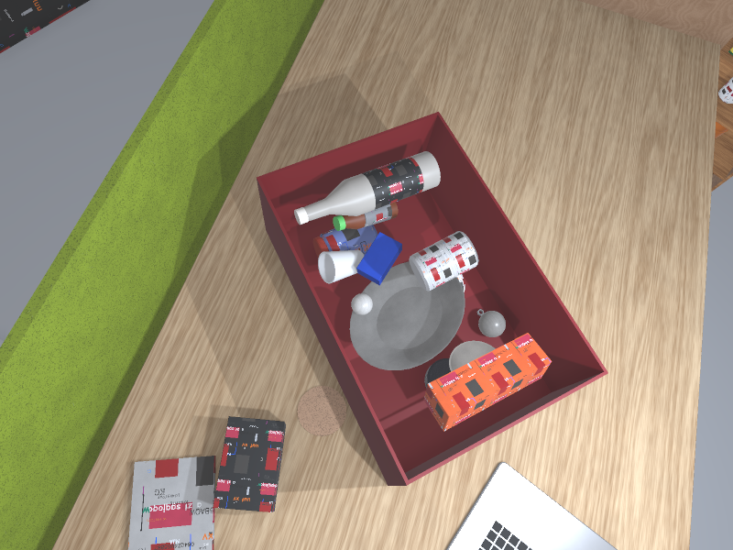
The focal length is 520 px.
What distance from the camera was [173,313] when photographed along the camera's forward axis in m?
1.094

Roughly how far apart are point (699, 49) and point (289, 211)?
4.306ft

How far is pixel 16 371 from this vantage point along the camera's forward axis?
724mm

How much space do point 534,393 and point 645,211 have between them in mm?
568

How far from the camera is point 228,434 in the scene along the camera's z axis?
95.5cm

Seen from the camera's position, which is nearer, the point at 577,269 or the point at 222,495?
the point at 222,495

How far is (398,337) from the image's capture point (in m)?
1.002

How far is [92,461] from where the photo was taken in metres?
1.055

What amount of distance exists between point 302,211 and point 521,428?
0.623 meters

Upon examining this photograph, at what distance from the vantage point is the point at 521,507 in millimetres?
1005

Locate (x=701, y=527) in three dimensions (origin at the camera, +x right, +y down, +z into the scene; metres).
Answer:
(1.159, 0.874, 1.815)

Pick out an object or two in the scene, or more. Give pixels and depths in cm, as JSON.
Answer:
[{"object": "bottle", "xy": [366, 218], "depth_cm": 107.6}, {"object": "box", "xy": [250, 465], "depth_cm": 93.9}, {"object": "plate", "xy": [407, 320], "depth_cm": 101.4}, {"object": "ball", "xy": [362, 303], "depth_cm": 102.6}]

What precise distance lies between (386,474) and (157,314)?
589 mm

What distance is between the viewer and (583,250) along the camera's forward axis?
1244 mm

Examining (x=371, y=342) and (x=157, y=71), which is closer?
(x=371, y=342)

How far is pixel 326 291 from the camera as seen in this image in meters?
1.141

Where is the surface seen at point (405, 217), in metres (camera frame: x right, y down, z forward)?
(0.091, -0.134, 1.228)

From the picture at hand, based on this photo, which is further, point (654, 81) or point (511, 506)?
point (654, 81)
